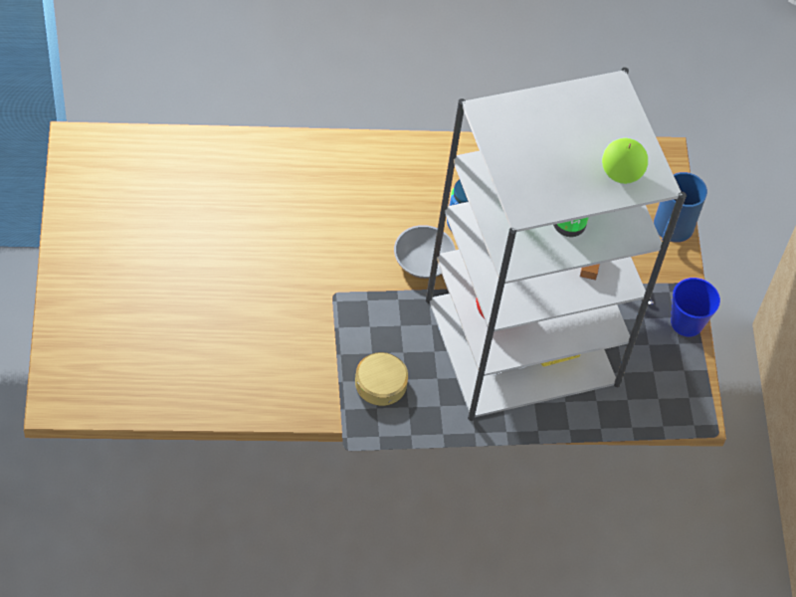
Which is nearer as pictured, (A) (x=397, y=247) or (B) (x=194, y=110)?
(A) (x=397, y=247)

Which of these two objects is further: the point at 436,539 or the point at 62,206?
the point at 436,539

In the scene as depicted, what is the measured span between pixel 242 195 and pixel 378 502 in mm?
757

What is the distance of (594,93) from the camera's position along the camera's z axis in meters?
2.844

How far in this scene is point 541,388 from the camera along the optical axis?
10.460ft

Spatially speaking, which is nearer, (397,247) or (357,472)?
(397,247)

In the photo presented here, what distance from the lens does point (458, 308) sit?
3100mm

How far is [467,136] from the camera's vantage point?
3.466m

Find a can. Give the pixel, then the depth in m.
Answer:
[381, 378], 3.143 m

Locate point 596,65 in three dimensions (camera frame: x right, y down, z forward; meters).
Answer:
(0.454, -0.534, 4.428)

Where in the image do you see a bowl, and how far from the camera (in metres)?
(419, 250), 3.321 metres

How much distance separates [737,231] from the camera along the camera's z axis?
13.802 feet

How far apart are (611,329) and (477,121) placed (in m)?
0.487

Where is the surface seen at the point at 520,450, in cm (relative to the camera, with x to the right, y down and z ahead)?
(24.6, 30.4, 387.6)

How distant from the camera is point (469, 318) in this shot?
3092mm

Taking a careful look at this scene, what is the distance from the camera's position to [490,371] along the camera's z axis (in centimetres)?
304.2

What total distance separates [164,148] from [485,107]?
79.6 centimetres

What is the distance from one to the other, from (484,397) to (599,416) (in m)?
0.192

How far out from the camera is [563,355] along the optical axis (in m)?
3.068
